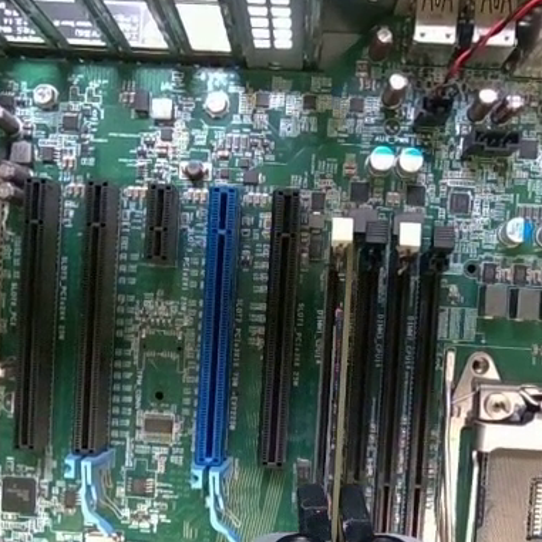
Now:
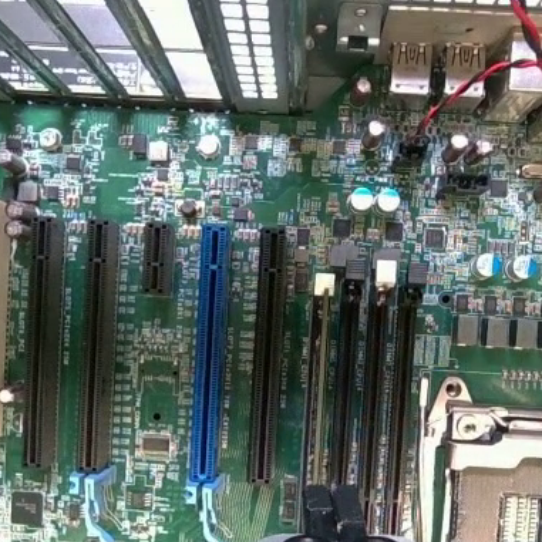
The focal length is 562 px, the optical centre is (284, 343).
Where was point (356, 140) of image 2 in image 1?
[375, 97]
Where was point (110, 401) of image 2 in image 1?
[109, 379]
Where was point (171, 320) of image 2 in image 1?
[175, 291]
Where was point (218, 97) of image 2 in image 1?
[227, 49]
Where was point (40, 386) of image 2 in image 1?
[33, 362]
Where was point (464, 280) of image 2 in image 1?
[491, 249]
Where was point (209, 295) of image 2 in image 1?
[217, 262]
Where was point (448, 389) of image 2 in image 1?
[475, 365]
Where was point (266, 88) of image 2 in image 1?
[280, 35]
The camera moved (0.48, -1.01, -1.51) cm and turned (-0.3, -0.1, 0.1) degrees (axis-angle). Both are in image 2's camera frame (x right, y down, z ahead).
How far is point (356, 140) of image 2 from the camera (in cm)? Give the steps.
Match in image 1: (375, 97)
Lens distortion: small
Without the rotation = (375, 97) rotated by (0.3, 0.1, -0.1) degrees = (376, 93)
Shift in y = 93 - 140 = -47 px
Pixels from centre = 93 - 343 = -250 px
Depth = (focal length · move down - pixels from centre · move ahead) / shift = (562 · (-1.01) - (-250) · (-1.51)) / (-47) = (-567.62 - 377.5) / (-47) = -945.12 / (-47) = 20.1 cm
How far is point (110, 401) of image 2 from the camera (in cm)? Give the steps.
Match in image 1: (109, 379)
Lens distortion: small
Without the rotation = (109, 379) rotated by (0.3, 0.1, -0.1) degrees = (110, 376)
Shift in y = 376 - 401 = -25 px
Pixels from centre = 376 - 343 = 33 px
Depth = (focal length · move down - pixels from centre · move ahead) / shift = (562 · (-1.01) - 33 · (-1.51)) / (-25) = (-567.62 - (-49.83)) / (-25) = -517.79 / (-25) = 20.7 cm
